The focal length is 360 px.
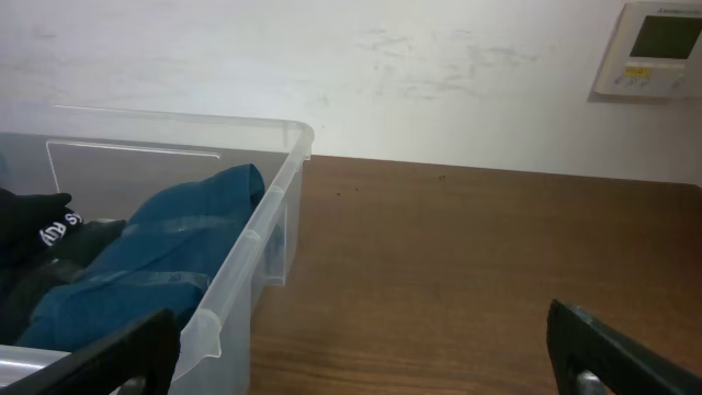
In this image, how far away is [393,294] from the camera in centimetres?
34.6

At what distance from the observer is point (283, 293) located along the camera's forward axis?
1.118 ft

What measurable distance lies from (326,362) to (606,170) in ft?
1.931

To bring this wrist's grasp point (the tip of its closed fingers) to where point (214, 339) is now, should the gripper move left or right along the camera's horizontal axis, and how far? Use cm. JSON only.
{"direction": "left", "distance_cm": 5.1}

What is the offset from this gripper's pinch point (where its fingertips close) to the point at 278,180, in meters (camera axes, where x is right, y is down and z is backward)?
(-0.048, -0.046, -0.150)

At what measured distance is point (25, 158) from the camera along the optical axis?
390 mm

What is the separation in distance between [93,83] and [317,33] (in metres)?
0.397

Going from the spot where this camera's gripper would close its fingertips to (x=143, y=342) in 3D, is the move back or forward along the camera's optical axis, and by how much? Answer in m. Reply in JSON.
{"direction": "back", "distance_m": 0.018}

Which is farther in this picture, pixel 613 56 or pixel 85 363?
pixel 613 56

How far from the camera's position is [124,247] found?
274 mm

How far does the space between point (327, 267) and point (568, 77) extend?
1.534 feet

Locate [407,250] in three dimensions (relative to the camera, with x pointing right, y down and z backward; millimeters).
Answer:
(68, 63, -408)

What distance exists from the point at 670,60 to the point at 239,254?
2.139 feet

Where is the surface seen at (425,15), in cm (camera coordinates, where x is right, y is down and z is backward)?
(11.2, -26.1, -51.3)

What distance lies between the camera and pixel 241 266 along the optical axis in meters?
0.171

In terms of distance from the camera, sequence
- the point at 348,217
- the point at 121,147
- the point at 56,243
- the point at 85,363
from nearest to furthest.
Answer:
the point at 85,363 < the point at 56,243 < the point at 121,147 < the point at 348,217

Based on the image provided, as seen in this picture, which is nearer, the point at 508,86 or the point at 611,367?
the point at 611,367

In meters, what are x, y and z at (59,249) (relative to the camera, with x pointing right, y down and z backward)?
(-0.251, 0.047, -0.307)

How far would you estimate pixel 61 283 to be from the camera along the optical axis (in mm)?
271

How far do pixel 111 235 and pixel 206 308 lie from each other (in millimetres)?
241

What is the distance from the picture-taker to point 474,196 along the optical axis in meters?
0.528

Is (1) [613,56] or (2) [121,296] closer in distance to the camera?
(2) [121,296]

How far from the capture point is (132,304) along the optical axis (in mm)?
226

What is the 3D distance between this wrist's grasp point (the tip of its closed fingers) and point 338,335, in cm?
22.3

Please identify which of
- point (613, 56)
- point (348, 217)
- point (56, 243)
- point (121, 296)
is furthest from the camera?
point (613, 56)

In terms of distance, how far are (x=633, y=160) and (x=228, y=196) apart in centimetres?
64.9

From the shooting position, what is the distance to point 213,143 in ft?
1.188
